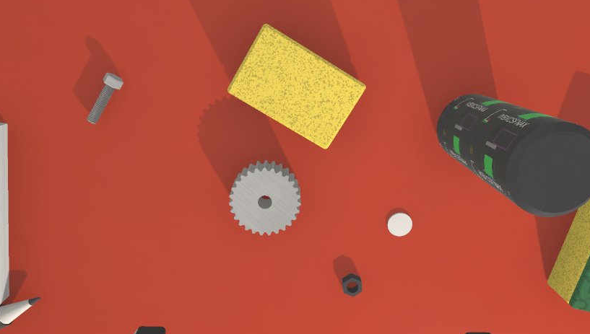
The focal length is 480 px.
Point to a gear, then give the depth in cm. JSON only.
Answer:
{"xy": [261, 208], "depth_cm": 37.6}

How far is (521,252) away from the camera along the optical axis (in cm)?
41.3

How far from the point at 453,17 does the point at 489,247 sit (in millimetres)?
195

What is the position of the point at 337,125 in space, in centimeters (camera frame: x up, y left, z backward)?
(3.1, -3.1, -34.9)

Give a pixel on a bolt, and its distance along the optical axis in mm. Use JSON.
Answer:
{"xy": [105, 96], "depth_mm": 364}

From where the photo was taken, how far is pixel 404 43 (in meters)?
0.366

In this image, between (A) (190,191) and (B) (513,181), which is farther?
(A) (190,191)

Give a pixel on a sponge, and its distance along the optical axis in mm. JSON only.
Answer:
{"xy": [295, 86], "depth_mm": 341}

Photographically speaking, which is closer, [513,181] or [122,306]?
[513,181]

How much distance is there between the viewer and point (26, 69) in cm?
36.8

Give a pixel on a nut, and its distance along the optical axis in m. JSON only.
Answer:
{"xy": [354, 289], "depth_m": 0.416}

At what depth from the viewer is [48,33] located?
36.1 centimetres

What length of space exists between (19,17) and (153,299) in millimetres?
252

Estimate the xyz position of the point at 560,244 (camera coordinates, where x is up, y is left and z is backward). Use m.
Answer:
(-0.066, -0.227, -0.411)

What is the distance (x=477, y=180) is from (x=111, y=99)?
0.302m

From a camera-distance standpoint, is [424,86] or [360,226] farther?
[360,226]

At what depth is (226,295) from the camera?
1.382 feet

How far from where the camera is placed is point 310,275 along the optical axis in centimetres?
41.7

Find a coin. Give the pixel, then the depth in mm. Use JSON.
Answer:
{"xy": [399, 223], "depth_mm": 403}

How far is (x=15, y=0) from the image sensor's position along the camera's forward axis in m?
0.354

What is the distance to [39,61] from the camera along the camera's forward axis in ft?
1.202

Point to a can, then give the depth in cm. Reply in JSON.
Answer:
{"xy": [522, 153], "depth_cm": 25.2}

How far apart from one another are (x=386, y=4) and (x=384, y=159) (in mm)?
119
